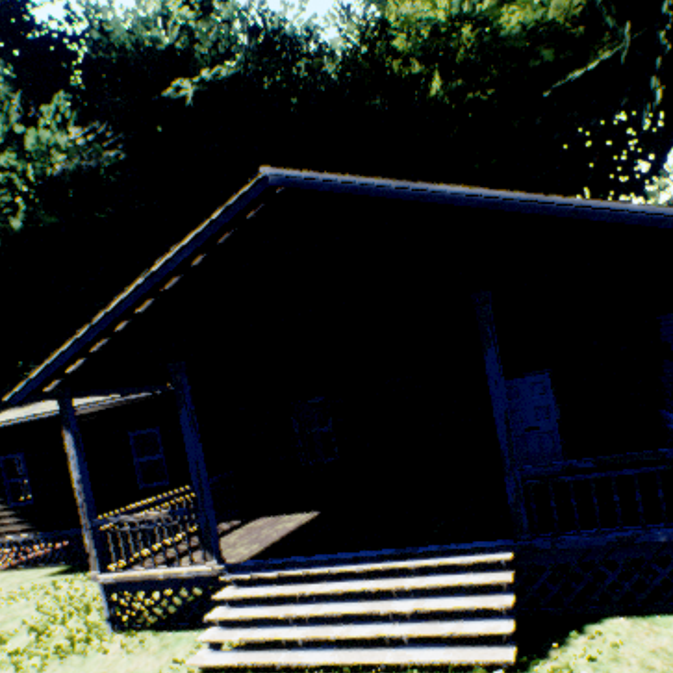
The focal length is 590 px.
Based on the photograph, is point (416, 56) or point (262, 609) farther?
point (416, 56)

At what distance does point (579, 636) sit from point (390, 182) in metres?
6.17

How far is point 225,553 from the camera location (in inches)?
415

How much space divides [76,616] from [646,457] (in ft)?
36.4

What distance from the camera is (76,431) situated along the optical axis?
1065 cm

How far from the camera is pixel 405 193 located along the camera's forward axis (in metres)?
7.96

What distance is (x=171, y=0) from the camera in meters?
25.3

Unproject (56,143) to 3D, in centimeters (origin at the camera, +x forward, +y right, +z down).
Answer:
(1998, -879, -582)

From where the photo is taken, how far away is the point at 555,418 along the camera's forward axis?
1233 centimetres

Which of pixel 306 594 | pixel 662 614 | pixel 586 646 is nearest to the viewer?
pixel 586 646

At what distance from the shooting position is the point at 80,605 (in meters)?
12.4

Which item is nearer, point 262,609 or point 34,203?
point 262,609

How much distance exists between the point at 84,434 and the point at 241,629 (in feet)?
34.6

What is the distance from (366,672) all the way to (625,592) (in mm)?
3541

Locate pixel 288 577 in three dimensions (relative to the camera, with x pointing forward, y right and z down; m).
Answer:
(9.00, -0.77, 3.89)

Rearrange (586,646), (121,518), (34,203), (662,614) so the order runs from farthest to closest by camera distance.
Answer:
1. (34,203)
2. (121,518)
3. (662,614)
4. (586,646)

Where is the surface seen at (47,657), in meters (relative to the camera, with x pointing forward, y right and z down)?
(9.43, -4.90, 5.47)

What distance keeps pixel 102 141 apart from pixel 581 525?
19.3 meters

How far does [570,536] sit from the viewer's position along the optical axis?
24.6ft

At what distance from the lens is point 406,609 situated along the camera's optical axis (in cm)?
725

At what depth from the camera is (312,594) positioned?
820 cm

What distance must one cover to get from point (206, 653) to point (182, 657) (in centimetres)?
74

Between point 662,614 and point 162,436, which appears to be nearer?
point 662,614
